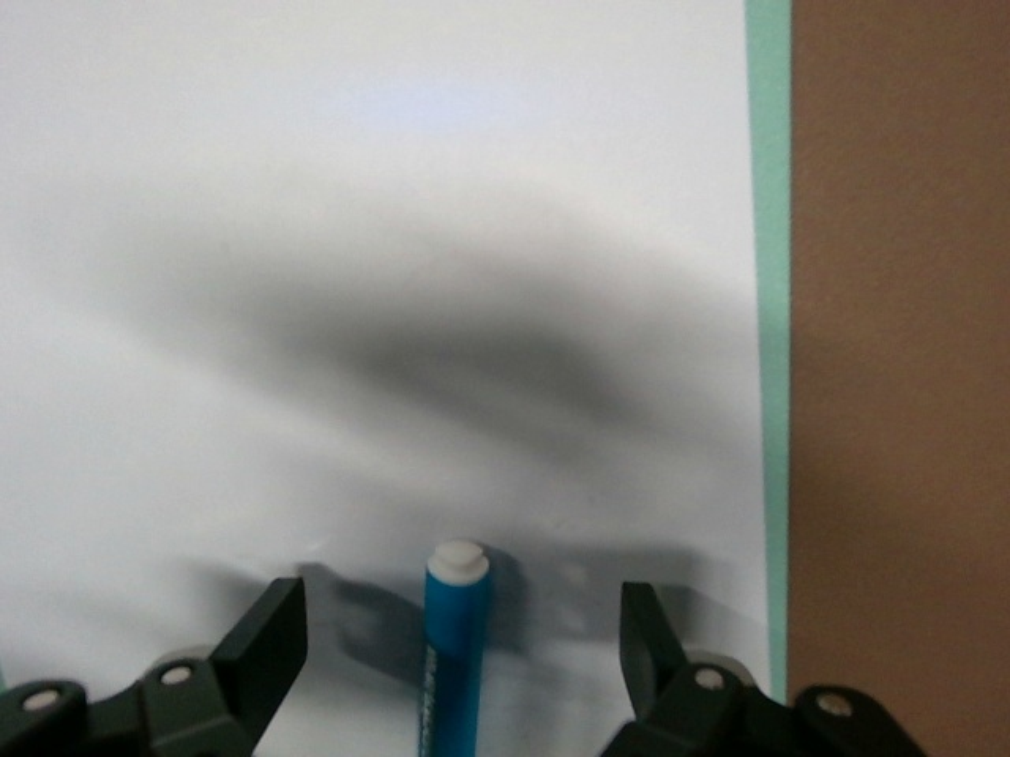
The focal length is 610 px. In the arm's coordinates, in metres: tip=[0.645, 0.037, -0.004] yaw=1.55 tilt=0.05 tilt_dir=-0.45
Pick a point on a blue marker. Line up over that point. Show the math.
Blue marker: at (456, 647)
Spot straight below the gripper: (469, 603)
Offset right in the picture: about -0.002 m
Offset up in the picture: about -0.004 m
Picture right, in the arm's axes = (cos(yaw), sin(yaw)) = (cos(1.55), sin(1.55)) = (0.021, 1.000)
Picture up, in the arm's axes = (-sin(yaw), cos(yaw)) = (-1.000, 0.021)
Move = offset right * picture right + offset up * picture up = -0.002 * (0.021, 1.000) + (-0.004) * (-1.000, 0.021) = (0.004, -0.002) m
New position = tip + move = (0.645, 0.037) + (0.004, -0.002) = (0.649, 0.035) m
Length of the move = sqrt(0.004^2 + (-0.002)^2) = 0.004 m
Lined up before the move (within 0.02 m)? 0.004 < 0.02, so yes
